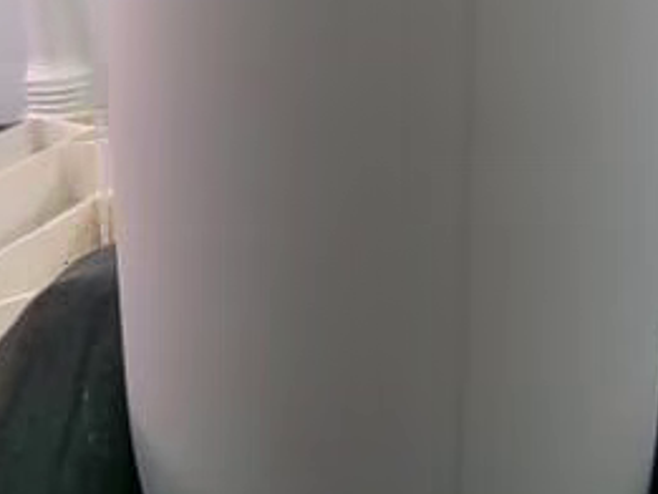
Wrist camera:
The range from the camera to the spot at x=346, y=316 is 57 mm.
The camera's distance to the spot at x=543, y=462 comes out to 60 mm.
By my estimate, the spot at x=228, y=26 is 55 mm from the camera.
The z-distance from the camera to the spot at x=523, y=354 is 58 mm.
